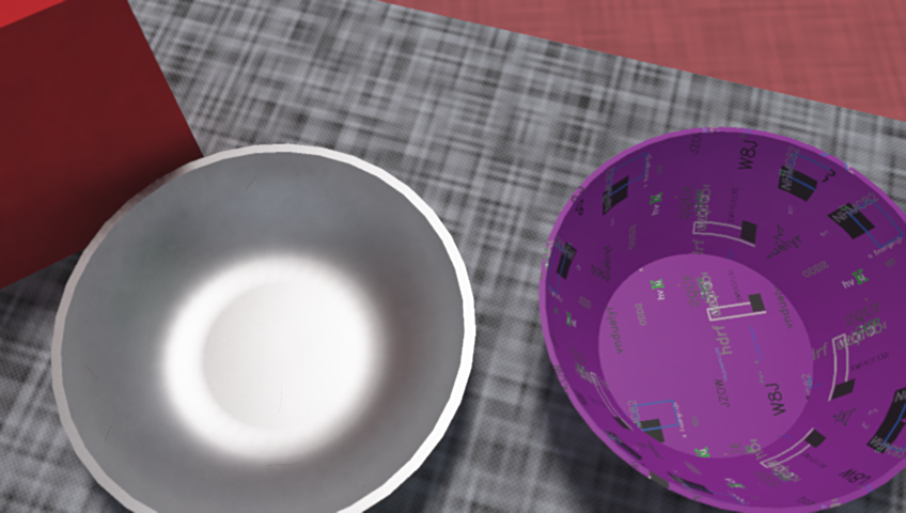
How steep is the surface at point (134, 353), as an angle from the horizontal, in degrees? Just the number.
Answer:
37
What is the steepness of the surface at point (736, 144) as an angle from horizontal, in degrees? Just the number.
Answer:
70
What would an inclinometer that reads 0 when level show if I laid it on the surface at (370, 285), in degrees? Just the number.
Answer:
25
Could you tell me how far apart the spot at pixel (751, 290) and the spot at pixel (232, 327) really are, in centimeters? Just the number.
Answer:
18.1
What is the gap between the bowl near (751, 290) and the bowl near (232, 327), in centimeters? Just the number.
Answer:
2.3
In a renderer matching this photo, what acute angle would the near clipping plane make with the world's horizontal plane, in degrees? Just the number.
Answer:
24
